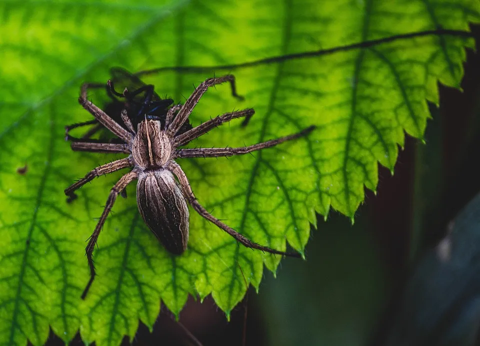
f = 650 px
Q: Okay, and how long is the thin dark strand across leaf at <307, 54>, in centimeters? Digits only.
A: 5.0
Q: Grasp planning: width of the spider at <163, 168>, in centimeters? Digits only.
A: 3.7
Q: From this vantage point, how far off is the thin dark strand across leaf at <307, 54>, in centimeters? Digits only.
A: 9.6
